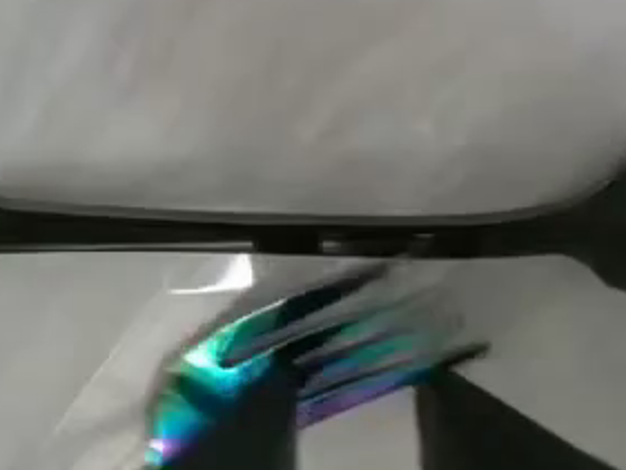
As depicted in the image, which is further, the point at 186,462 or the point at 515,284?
the point at 515,284

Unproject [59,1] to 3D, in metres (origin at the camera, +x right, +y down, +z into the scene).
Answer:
(-0.028, -0.025, 0.079)

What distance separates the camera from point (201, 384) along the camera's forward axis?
110mm

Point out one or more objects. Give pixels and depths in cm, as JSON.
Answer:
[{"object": "shiny blue-teal fork", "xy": [321, 355], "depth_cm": 10.4}, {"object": "grey fork", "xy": [132, 226], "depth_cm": 9.1}]

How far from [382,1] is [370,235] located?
28 millimetres

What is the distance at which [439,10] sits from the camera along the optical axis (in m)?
0.08

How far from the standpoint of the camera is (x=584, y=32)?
0.260 feet

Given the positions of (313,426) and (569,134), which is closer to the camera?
(569,134)

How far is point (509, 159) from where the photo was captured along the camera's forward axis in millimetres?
87

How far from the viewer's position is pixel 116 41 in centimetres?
8.1

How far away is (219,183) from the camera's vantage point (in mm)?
89

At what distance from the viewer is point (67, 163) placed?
8.8cm

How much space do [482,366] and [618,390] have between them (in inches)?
0.81

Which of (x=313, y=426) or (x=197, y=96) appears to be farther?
(x=313, y=426)

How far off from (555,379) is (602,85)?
0.04m

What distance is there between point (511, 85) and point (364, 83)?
16 mm

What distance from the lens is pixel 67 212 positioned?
9.0 cm

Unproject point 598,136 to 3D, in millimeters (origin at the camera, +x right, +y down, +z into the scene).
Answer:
(33, -11, 85)
